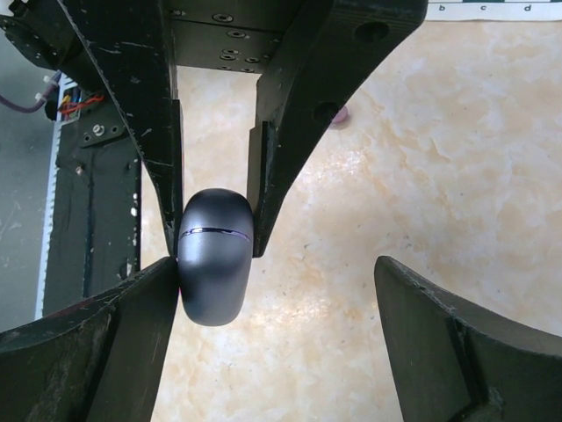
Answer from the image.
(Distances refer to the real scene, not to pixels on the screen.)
What's the as-the-crow-flies distance from the point at 464,159 to the point at 93,47? No need to be exact. 31 cm.
What's the as-the-crow-flies distance from the point at 6,284 to the point at 146,251? No need to be exact. 19 cm.
What's the as-the-crow-flies distance from the point at 437,95 to the point at 397,312? No need to be exact. 29 cm.
Say whether the point at 397,312 is located less than 9 cm from the camera that shot this. Reply YES or NO. NO.
Depth check: which is nearer the camera, the point at 6,284 or the point at 437,95? The point at 437,95.
